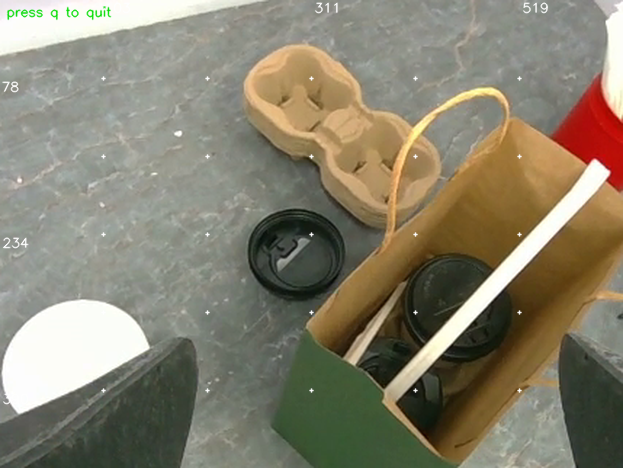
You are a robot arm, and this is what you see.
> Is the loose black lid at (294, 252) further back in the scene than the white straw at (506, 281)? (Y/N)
Y
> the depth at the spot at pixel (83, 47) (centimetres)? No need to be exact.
around 72 centimetres
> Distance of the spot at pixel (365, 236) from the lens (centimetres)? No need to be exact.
around 66 centimetres
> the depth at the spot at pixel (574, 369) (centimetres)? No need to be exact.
around 13 centimetres
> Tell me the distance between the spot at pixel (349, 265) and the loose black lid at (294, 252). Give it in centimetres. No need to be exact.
around 6 centimetres
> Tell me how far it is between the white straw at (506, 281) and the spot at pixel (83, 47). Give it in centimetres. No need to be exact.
around 54 centimetres
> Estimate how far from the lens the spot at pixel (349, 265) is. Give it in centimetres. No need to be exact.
around 64 centimetres
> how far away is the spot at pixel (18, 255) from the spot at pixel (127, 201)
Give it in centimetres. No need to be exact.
around 11 centimetres
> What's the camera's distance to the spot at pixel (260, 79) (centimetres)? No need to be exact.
around 64 centimetres
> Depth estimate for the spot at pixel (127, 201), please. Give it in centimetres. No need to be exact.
around 64 centimetres
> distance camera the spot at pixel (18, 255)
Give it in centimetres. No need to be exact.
around 61 centimetres
